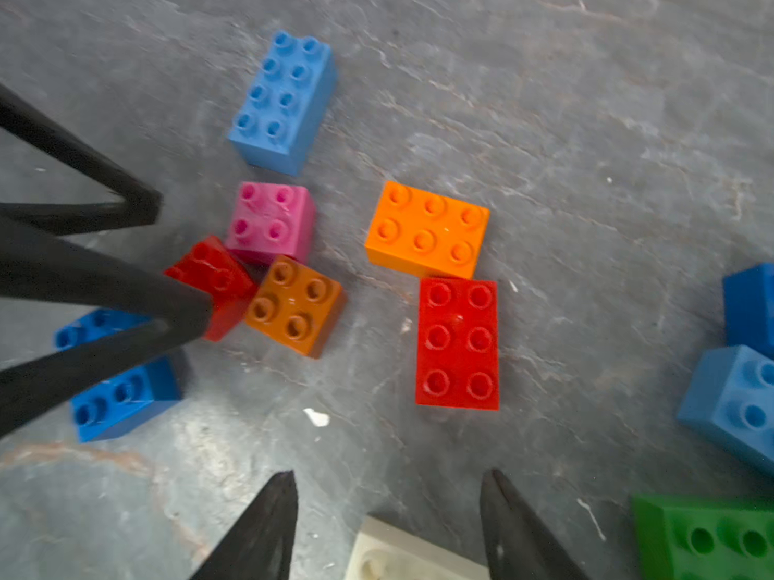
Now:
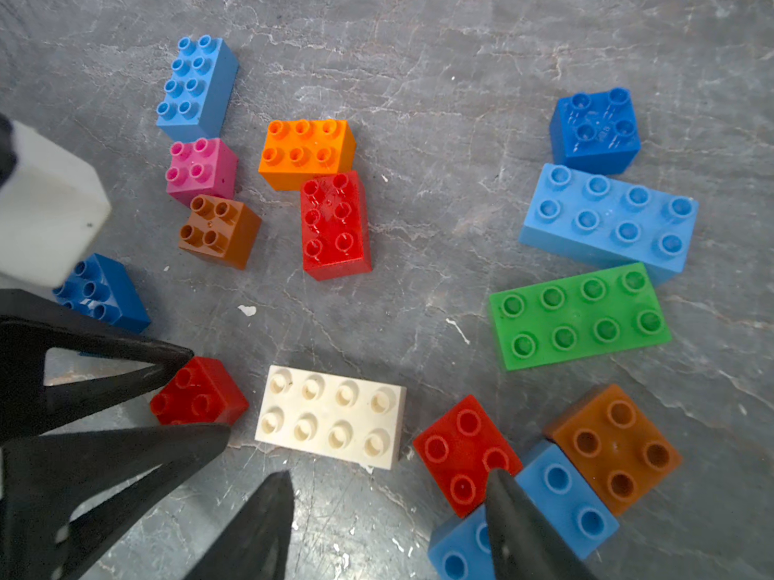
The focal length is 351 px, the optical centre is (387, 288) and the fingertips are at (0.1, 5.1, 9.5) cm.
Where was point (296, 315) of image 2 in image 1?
[382, 443]
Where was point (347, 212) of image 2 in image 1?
[486, 344]
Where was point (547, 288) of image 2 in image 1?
[747, 527]
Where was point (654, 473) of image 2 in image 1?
out of view
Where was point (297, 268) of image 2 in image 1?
[390, 378]
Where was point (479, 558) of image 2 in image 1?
out of view
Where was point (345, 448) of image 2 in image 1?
out of view
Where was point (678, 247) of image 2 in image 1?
out of view
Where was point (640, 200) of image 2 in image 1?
out of view
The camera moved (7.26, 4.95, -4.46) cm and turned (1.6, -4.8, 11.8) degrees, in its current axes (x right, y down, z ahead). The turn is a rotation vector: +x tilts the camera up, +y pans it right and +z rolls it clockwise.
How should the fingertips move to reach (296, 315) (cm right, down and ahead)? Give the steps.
In image 1: (382, 443)
Lens distortion: small
With the camera's turn undone = (382, 443) rotated by (-1.6, 4.8, -11.8) degrees = (445, 450)
Shift in x = 445 - 296 = 149 px
Pixels from centre = 445 - 387 = 58 px
Depth = (focal length × move right - pixels from centre × move ahead) / shift = (351 × 7.26 - 58 × (-4.46)) / 149 = (2548.26 - (-258.68)) / 149 = 2806.94 / 149 = 18.8 cm
Right of the camera = (x - centre x) × depth / focal length = (296 - 387) × 18.8 / 351 = -4.9 cm
Down from the camera = (y - centre y) × depth / focal length = (315 - 288) × 18.8 / 351 = 1.4 cm
From the fingertips = (right, down, depth) - fingertips = (-4.9, 1.4, 18.8) - (0.1, 5.1, 9.5) = (-5.0, -3.7, 9.3) cm
Is that point where the fingertips would close? no
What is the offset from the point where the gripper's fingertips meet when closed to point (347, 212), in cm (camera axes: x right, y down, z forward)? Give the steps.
In image 1: (486, 344)
Lens distortion: small
With the camera's turn undone = (486, 344) rotated by (-1.6, 4.8, -11.8) degrees = (530, 331)
Shift in x = 530 - 347 = 183 px
Pixels from centre = 530 - 387 = 143 px
Depth = (focal length × move right - pixels from centre × move ahead) / shift = (351 × 7.26 - 143 × (-4.46)) / 183 = (2548.26 - (-637.78)) / 183 = 3186.04 / 183 = 17.4 cm
Right of the camera ≈ -2.0 cm
Down from the camera ≈ -3.5 cm
From the fingertips = (right, down, depth) - fingertips = (-2.0, -3.5, 17.4) - (0.1, 5.1, 9.5) = (-2.1, -8.6, 7.9) cm
Is that point where the fingertips would close? no
